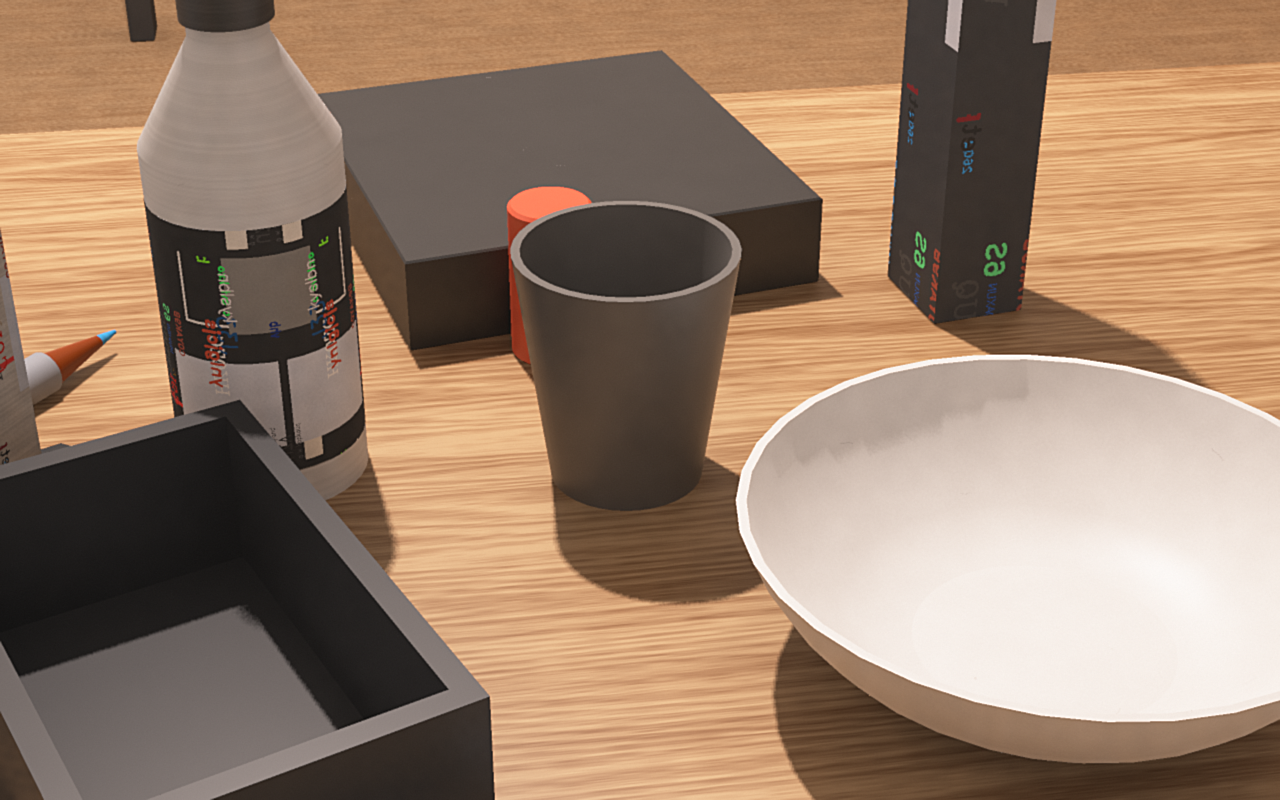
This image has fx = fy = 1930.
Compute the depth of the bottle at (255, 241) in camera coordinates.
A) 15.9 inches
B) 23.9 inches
B)
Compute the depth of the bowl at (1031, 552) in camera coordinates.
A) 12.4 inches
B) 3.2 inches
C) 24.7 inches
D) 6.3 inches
C)
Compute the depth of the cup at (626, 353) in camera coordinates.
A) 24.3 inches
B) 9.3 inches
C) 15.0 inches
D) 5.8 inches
A)
